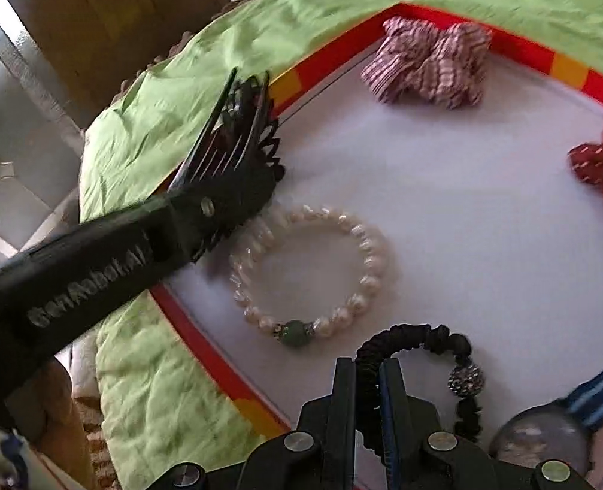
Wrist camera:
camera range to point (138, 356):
0.180 m
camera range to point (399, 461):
0.066 m
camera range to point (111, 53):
0.681 m
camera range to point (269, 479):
0.060 m
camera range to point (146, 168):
0.268 m
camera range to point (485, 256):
0.147 m
